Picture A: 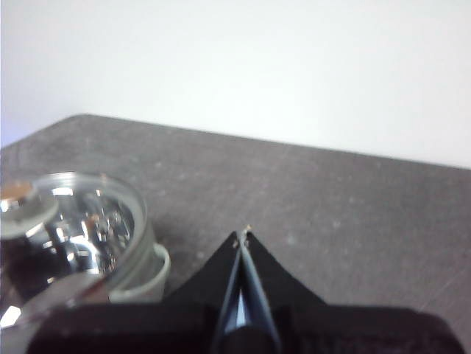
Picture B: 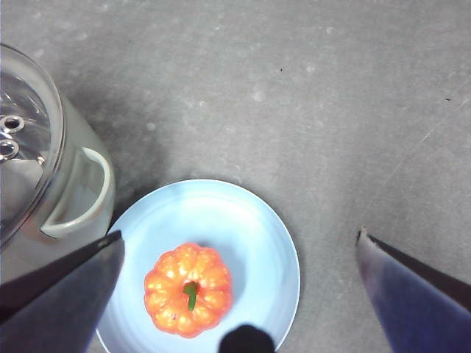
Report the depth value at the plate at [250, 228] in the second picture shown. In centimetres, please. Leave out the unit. 35.9
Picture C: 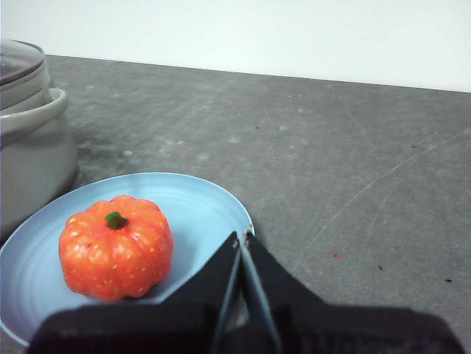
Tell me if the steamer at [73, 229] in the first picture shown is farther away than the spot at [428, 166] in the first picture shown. No
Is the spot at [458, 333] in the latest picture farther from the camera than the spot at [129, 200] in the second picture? No
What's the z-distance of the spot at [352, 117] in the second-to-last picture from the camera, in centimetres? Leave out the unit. 42.9
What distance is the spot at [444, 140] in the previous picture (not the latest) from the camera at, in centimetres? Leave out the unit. 41.5
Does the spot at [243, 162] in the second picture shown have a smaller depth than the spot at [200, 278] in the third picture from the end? No
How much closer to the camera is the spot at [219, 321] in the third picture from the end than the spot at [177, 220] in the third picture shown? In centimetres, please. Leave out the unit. 24.8
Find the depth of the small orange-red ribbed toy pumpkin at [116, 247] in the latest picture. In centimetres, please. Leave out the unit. 22.3
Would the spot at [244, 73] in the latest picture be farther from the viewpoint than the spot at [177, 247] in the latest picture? Yes
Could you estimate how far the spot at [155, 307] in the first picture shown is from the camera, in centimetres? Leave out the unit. 5.7
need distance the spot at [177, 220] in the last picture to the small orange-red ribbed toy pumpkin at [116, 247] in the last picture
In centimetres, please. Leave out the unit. 10.3
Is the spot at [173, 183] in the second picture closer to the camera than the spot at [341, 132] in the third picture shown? Yes
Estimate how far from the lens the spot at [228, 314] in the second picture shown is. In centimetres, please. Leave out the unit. 32.5
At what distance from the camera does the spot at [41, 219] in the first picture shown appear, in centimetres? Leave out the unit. 33.3
